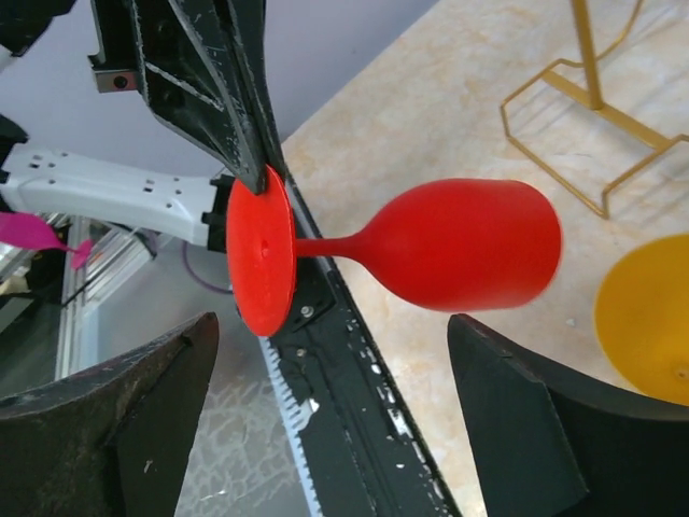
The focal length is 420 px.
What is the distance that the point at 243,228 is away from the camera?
193 millimetres

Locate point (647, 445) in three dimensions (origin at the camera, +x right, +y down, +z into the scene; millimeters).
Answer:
(40, 24, 55)

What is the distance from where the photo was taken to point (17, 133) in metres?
0.410

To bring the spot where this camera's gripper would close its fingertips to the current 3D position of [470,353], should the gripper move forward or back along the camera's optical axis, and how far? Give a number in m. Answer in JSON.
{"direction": "back", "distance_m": 0.025}

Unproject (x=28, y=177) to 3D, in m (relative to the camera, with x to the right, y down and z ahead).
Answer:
(-0.303, -0.081, 0.400)

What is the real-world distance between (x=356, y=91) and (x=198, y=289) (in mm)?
399

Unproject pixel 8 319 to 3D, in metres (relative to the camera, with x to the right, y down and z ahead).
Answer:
(-2.121, 0.361, 2.628)

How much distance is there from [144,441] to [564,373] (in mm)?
93

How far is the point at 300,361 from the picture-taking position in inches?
19.19

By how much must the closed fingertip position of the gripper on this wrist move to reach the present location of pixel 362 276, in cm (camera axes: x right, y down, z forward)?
(2.5, -0.3, 35.1)

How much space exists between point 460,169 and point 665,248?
0.306 meters

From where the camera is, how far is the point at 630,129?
34.6 cm

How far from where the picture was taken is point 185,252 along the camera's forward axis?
731 mm

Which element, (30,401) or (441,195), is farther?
(441,195)

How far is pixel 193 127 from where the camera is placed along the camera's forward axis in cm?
19.2

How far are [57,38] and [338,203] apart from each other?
1.411ft

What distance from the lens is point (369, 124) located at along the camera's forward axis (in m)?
0.609

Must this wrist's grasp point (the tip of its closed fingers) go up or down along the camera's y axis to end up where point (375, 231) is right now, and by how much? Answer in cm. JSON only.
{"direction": "up", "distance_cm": 3.5}

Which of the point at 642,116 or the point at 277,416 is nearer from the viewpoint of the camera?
the point at 642,116

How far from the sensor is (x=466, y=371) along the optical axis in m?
0.128

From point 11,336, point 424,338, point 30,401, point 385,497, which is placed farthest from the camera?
point 11,336

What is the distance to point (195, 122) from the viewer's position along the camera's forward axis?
0.630 ft

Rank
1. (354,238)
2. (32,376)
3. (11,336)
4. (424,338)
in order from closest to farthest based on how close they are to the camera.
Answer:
(354,238)
(424,338)
(32,376)
(11,336)

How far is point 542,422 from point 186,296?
65.8 centimetres

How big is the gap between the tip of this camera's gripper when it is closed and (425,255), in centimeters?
7.1

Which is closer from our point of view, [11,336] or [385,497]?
[385,497]

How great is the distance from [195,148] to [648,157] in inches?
25.76
